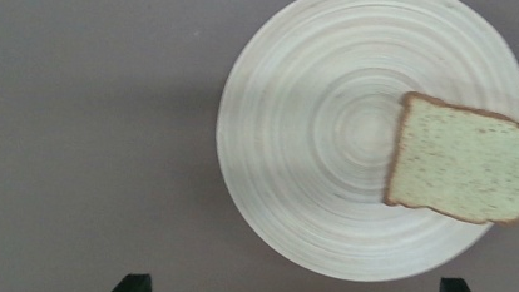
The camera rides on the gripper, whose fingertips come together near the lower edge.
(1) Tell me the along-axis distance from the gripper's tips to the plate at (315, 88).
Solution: 31.6 cm
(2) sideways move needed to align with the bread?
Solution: right 14.6 cm
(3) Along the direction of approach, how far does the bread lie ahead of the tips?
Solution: 30.1 cm
